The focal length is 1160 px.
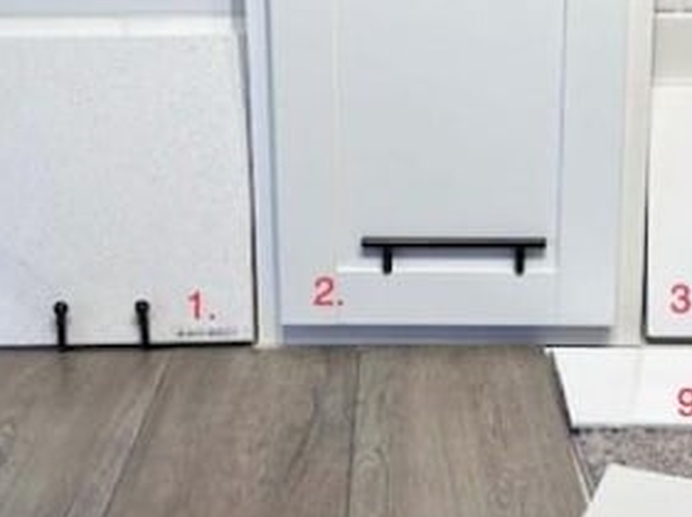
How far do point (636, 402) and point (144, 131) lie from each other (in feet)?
1.77

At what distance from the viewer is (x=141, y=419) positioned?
3.42 ft

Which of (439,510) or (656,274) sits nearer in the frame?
(439,510)

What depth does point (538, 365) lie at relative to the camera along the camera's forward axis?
1.12 m

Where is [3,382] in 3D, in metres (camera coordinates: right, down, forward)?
(-0.32, 0.12, 1.12)

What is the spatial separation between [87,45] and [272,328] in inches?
13.1

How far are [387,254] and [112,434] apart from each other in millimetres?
313

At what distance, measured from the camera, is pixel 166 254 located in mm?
1173

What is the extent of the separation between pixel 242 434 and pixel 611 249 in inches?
15.8

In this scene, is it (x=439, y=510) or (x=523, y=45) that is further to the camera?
(x=523, y=45)

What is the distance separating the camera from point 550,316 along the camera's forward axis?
3.76ft

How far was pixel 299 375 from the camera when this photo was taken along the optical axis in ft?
3.68

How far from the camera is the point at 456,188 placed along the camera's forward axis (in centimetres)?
112

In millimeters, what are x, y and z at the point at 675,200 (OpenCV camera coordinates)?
(332, -58, 1149)

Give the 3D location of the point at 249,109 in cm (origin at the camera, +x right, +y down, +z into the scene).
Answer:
(-9, -15, 115)

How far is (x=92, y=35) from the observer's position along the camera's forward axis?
44.8 inches

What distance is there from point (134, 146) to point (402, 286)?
300 mm

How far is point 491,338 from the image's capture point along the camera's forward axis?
117cm

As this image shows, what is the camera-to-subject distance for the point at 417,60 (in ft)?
3.57

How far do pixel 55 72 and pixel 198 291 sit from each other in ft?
0.84
